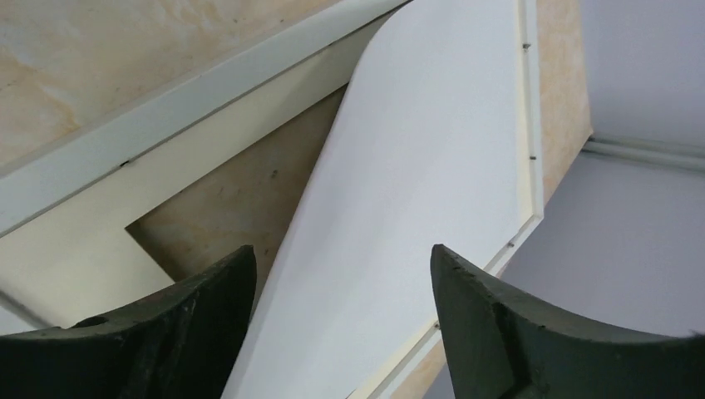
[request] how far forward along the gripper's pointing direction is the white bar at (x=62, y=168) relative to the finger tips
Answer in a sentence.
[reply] Looking down the gripper's axis, the fingertips are behind the white bar at (x=62, y=168) by 1 inch.
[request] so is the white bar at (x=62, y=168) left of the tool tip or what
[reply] yes
